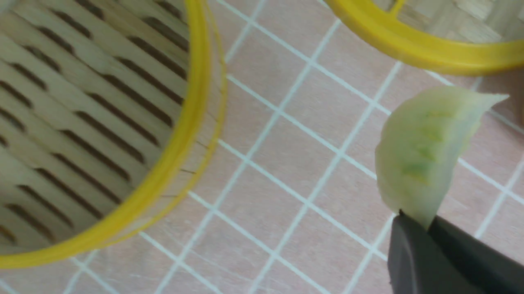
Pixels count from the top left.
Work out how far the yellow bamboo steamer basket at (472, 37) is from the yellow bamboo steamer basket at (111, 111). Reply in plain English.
Looks like 0.226 meters.
